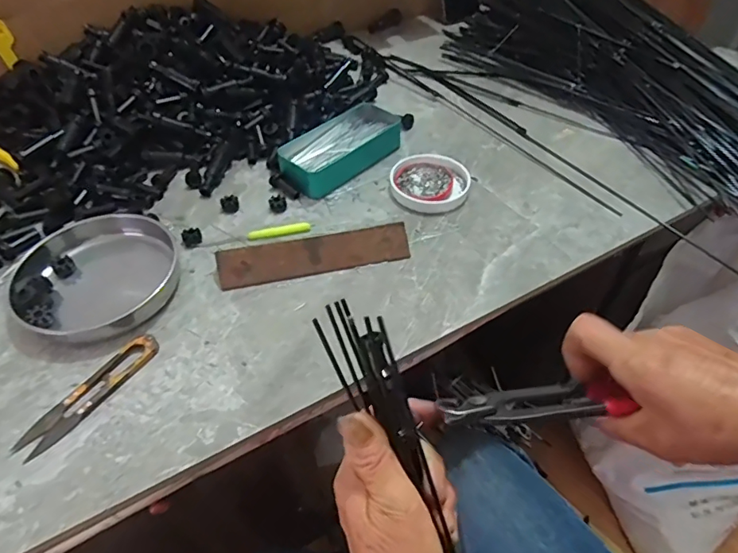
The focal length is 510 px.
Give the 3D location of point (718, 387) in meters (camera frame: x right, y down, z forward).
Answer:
(0.189, 0.060, 0.266)

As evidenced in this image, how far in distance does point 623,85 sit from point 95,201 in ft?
2.185

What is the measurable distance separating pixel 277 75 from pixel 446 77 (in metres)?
0.251

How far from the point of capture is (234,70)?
669mm

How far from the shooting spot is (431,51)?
83.2cm

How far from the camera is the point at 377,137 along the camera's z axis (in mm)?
607

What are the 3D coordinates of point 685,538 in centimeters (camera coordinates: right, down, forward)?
(63.6, 52.7, 98.9)

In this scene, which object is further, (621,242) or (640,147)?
(640,147)

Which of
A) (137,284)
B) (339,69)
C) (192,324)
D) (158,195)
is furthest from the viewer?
(339,69)

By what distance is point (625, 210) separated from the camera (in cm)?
55.0

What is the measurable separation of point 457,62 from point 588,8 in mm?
204

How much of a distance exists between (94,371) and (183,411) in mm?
91

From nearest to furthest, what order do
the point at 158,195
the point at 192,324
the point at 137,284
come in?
1. the point at 192,324
2. the point at 137,284
3. the point at 158,195

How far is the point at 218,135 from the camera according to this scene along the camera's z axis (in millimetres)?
634

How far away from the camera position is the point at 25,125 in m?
0.638

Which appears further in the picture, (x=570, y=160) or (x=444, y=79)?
(x=444, y=79)

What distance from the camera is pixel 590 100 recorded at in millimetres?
684

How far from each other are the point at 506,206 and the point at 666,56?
347mm

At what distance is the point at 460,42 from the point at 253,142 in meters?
0.420

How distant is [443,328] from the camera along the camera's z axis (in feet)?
1.464

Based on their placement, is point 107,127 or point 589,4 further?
point 589,4

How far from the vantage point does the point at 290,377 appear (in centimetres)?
40.9

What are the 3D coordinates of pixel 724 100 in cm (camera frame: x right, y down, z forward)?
(44.7, -22.1, 61.6)
